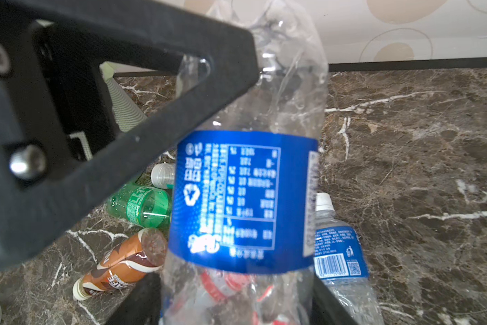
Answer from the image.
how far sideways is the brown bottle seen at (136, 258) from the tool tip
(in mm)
Left 127 mm.
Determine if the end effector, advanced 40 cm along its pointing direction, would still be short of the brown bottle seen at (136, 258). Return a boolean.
False
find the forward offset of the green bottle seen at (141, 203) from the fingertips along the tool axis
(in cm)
Around 22.3 cm.
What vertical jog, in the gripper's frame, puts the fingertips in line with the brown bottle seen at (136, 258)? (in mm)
Down 175 mm.
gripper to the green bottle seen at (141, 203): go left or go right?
Left.
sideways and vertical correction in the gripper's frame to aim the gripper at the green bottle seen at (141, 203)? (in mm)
Left 137 mm, then down 139 mm.
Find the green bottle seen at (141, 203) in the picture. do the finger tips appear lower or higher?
Lower.
